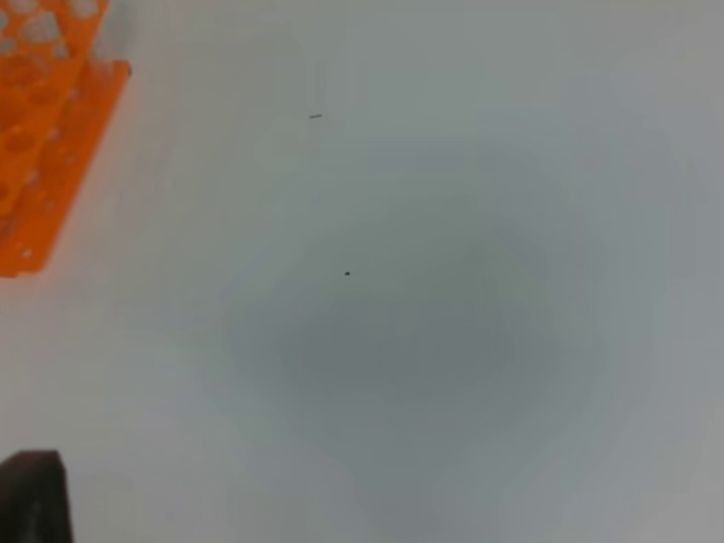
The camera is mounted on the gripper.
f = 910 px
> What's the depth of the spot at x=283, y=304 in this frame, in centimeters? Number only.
44.9
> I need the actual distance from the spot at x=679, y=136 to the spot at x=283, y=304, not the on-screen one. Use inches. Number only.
9.6
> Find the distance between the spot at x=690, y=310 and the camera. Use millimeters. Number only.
441
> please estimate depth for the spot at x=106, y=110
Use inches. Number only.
20.8
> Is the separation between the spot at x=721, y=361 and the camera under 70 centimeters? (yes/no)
Yes
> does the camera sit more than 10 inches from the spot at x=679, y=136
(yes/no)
Yes
